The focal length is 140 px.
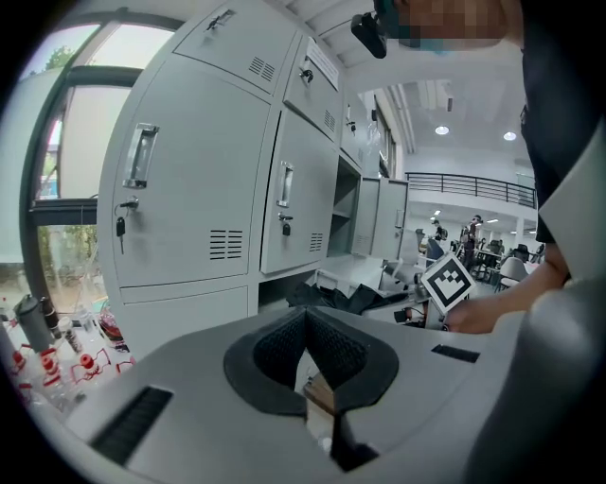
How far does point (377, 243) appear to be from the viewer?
2.330ft

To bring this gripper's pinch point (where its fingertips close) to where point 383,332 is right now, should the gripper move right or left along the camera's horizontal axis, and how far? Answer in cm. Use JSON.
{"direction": "right", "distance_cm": 3.8}

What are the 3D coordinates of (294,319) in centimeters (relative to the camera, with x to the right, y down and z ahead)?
(-0.6, 5.4, 9.0)

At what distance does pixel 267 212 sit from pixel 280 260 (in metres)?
0.129

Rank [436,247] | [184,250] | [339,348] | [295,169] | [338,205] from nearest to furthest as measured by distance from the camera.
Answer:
1. [339,348]
2. [184,250]
3. [295,169]
4. [338,205]
5. [436,247]

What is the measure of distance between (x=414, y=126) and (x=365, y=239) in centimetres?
631.5

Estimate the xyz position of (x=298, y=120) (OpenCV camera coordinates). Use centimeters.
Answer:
(-1.6, -34.0, 33.3)

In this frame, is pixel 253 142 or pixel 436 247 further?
pixel 436 247

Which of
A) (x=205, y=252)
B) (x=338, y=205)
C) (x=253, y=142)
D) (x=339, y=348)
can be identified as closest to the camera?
(x=339, y=348)

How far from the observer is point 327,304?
0.933 feet

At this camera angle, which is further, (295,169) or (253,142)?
(295,169)

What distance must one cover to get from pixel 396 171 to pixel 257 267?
6603mm

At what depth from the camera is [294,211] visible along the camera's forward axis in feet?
1.232

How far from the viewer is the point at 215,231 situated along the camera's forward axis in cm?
25.2

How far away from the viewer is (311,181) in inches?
16.13

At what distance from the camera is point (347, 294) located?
447 mm

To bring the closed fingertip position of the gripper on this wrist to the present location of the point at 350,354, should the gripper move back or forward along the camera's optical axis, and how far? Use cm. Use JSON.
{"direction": "back", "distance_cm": 4.6}

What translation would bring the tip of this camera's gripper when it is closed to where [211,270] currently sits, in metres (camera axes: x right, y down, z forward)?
(-0.196, 0.008, 0.148)

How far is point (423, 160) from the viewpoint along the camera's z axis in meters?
4.508

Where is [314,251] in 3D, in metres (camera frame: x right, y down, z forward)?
(0.036, 0.040, 0.492)

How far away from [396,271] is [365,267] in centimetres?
67.6

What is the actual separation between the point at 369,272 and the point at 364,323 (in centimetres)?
101.6

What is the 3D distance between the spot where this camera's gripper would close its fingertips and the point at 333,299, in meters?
0.204

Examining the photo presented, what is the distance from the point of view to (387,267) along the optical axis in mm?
1397

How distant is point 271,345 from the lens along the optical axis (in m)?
0.070

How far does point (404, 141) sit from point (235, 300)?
24.443 feet

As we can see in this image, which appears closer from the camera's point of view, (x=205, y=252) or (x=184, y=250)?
(x=184, y=250)
